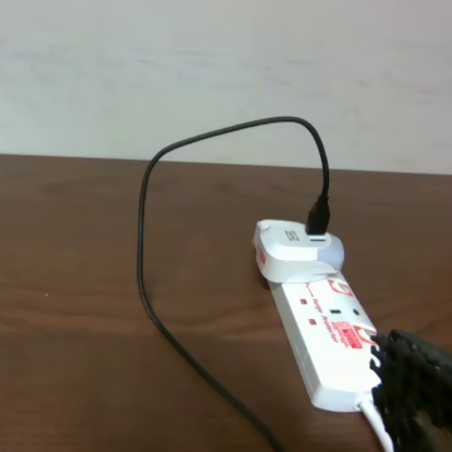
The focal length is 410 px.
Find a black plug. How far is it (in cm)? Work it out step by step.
Position in the image: (319, 211)
Edges: (315, 235), (323, 193)
Apparent size = sqrt((323 - 315)^2 + (235 - 193)^2) = 43 px
Real size ≈ 3.7 cm
Distance from the camera = focal length * real size / apparent size = 410 * 3.7 / 43 = 35.3 cm
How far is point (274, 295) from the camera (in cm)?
36.3
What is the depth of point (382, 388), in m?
0.092
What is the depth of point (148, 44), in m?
0.540
